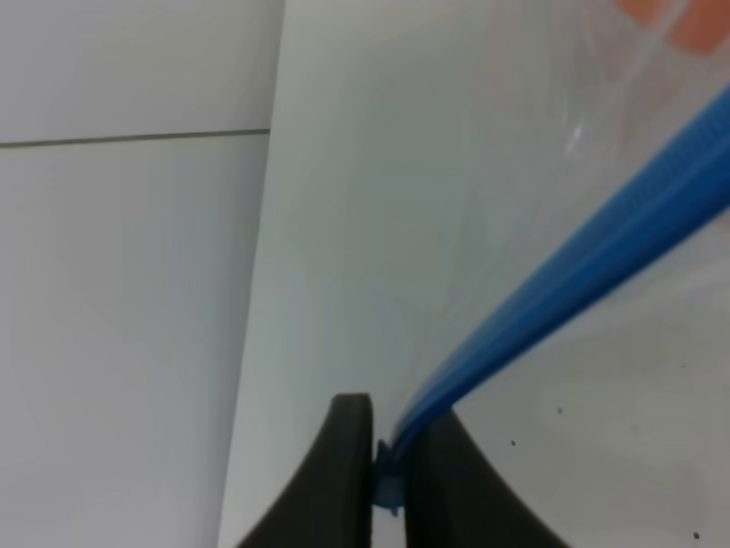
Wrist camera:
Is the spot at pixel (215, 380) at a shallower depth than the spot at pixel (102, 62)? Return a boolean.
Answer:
False
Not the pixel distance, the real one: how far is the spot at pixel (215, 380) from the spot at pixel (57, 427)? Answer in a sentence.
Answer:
They're about 10.9 cm apart.
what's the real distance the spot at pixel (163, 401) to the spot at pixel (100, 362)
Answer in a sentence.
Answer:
It comes to 5.3 cm.
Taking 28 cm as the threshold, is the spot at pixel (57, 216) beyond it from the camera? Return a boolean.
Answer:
True
